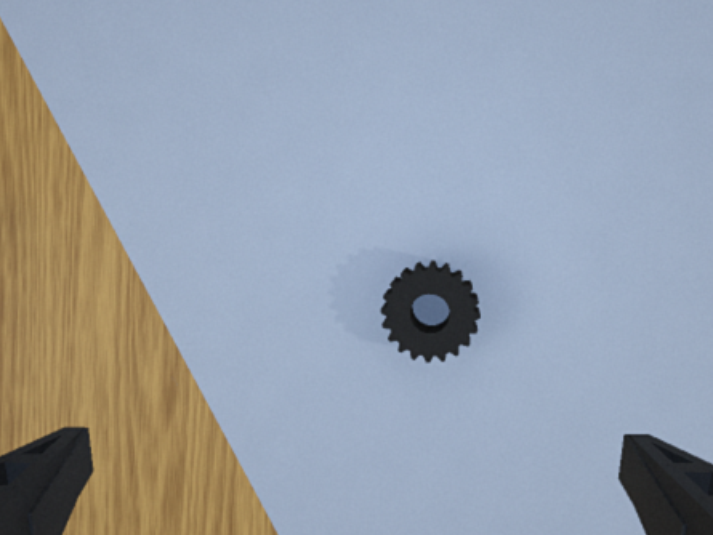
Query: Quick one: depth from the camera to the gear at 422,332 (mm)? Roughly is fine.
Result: 238 mm.
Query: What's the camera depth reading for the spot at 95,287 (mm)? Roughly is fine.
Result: 270 mm.
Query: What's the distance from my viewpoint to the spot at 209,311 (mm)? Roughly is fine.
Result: 265 mm.
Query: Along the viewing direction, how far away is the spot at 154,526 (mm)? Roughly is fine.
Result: 276 mm.
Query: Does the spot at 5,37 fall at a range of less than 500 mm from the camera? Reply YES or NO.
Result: YES.
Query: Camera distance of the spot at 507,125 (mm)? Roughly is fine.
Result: 245 mm.
